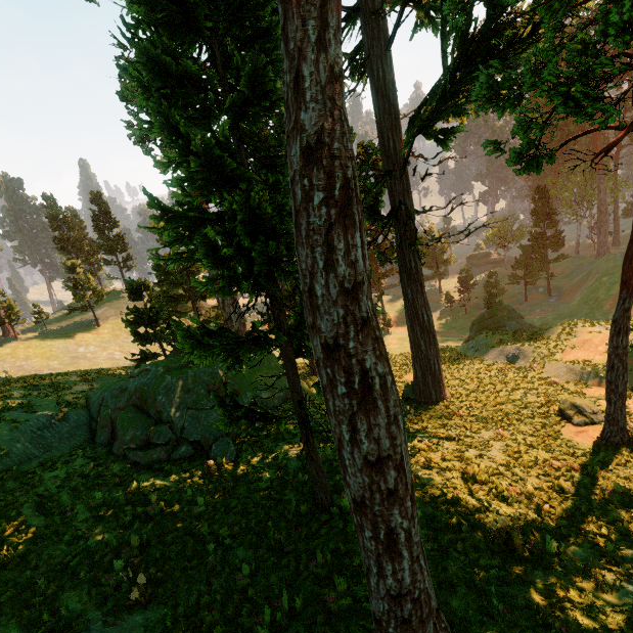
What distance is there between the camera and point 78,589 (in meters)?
7.27

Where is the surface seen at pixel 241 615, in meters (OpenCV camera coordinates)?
(-1.47, 5.90, 6.42)

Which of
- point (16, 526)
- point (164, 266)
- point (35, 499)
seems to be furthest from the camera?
point (164, 266)

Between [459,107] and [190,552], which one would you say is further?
[459,107]

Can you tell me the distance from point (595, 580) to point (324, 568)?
542 cm

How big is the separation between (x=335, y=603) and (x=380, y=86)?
2103 cm

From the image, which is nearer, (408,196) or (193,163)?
(193,163)

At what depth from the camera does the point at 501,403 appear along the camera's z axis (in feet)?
60.1

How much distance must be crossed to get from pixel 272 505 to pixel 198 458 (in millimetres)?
4893

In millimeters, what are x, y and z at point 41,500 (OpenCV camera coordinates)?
(-8921, 5978, 10613)

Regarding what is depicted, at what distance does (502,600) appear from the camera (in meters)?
6.03

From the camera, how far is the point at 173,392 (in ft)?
47.3

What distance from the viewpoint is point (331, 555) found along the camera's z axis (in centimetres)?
772

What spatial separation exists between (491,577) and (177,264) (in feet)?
31.5

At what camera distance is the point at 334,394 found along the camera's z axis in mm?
3935

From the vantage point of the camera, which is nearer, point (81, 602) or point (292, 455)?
point (81, 602)

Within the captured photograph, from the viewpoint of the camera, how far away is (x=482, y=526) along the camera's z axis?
311 inches

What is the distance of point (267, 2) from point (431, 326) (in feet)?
57.4

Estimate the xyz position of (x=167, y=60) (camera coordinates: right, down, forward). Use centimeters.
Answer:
(-255, -436, 564)

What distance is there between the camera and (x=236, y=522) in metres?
9.27

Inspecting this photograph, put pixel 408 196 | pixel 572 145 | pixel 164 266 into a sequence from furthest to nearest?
pixel 572 145
pixel 164 266
pixel 408 196

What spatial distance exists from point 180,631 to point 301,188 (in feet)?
27.1

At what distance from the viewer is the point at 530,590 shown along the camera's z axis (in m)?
6.32
